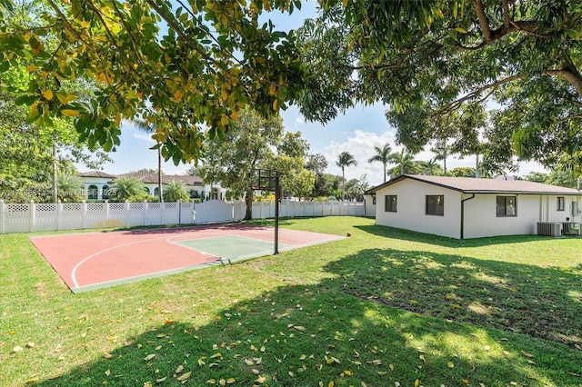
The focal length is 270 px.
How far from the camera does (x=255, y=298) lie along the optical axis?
16.4 ft

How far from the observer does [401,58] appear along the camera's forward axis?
493 centimetres

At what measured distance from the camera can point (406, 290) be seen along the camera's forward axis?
552 centimetres

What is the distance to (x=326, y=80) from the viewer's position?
522 cm

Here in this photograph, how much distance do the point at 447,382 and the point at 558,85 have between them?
788 centimetres

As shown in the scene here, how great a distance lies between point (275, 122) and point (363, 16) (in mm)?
18552

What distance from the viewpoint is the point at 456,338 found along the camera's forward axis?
3547 millimetres

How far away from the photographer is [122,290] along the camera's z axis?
536 cm

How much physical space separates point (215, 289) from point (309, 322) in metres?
2.35

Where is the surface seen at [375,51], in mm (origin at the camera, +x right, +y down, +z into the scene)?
(952, -1611, 3111)

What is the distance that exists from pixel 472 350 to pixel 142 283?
19.0ft

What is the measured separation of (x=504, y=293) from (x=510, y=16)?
4.88 m

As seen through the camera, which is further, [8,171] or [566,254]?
[8,171]

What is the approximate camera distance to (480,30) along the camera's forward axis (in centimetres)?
506

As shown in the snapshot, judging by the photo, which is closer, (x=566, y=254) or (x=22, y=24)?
(x=22, y=24)

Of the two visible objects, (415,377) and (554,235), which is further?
(554,235)

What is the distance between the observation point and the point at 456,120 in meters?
8.71

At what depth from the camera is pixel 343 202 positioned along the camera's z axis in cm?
2855

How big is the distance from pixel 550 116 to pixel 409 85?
2.68 meters

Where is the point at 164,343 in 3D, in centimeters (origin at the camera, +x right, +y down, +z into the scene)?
(-156, 186, 339)

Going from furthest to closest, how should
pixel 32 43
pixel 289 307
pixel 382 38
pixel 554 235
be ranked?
pixel 554 235, pixel 289 307, pixel 382 38, pixel 32 43

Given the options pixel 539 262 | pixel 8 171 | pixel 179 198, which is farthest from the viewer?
pixel 179 198

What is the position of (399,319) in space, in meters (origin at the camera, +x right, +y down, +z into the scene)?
(1.62, 1.88, 4.10)
